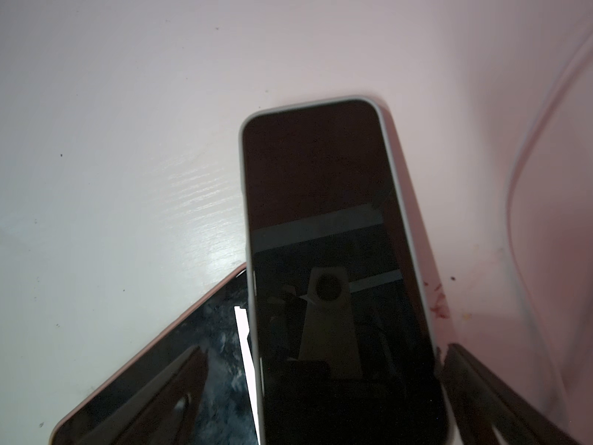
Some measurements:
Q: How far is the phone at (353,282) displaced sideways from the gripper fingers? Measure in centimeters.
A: right: 1.5
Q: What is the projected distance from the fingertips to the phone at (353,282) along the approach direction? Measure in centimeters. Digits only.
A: 2.9
